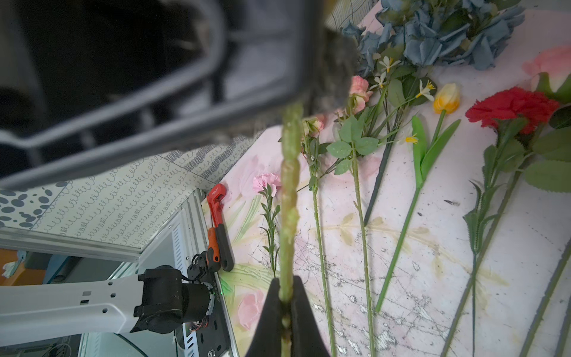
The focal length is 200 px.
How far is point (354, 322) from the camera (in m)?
0.277
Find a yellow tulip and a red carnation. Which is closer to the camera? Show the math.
Yellow tulip: at (446, 99), depth ≈ 29.2 cm
Red carnation: at (509, 108), depth ≈ 23.1 cm
Depths: 23.1 < 29.2
Closer: red carnation
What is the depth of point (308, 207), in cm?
38.7
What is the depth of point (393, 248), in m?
0.285
